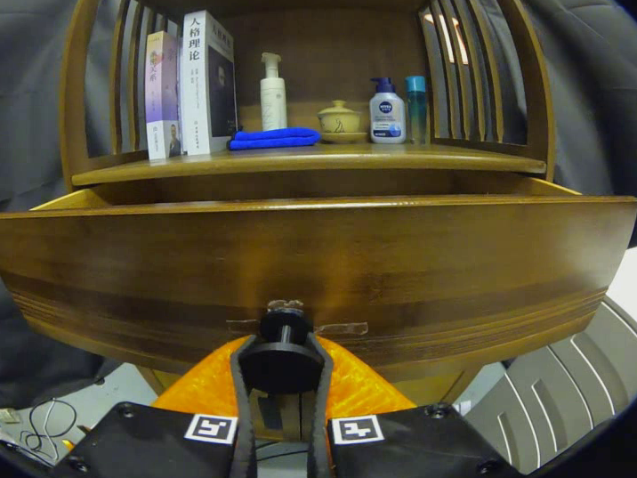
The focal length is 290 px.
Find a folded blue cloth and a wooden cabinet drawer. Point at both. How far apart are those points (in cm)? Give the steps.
Folded blue cloth: pixel (274, 138), depth: about 41.0 cm
Wooden cabinet drawer: pixel (308, 266), depth: about 13.5 cm
Offset in the image plane: about 17.1 cm
Depth offset = 41.0 - 13.5 = 27.5 cm
Distance = sqrt(offset in the image plane^2 + depth offset^2) = sqrt(17.1^2 + 27.5^2) = 32.4 cm
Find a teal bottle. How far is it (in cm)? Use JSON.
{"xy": [415, 109], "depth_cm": 41.8}
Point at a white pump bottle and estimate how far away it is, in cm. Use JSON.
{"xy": [272, 93], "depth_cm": 43.8}
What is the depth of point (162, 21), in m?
0.40
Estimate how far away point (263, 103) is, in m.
0.45
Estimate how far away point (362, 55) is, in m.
0.48
